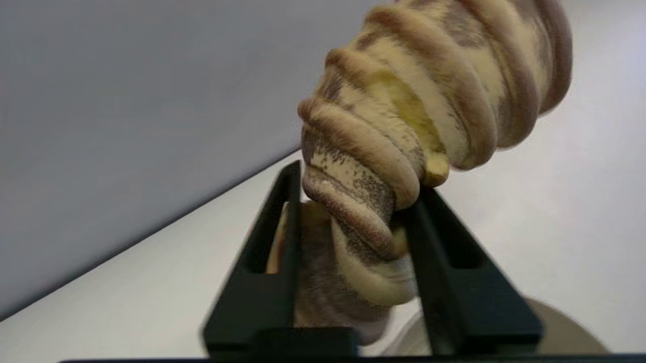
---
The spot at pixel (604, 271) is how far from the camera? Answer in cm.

22.3 cm

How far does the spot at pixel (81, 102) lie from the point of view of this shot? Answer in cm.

15.0 cm

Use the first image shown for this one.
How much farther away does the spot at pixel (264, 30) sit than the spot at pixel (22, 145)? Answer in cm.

3.4 cm

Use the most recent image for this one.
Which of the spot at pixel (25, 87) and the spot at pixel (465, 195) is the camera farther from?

the spot at pixel (465, 195)

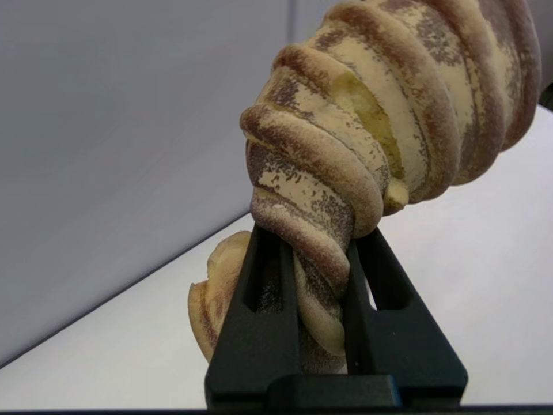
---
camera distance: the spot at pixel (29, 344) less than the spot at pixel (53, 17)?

nope

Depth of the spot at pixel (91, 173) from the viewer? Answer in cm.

23.4 cm

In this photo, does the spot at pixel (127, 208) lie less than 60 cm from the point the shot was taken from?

yep

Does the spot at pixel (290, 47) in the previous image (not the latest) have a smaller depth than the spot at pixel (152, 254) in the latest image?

yep

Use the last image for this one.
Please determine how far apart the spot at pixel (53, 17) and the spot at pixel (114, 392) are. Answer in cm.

24.6 cm

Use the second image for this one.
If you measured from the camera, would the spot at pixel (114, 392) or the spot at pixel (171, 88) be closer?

the spot at pixel (171, 88)

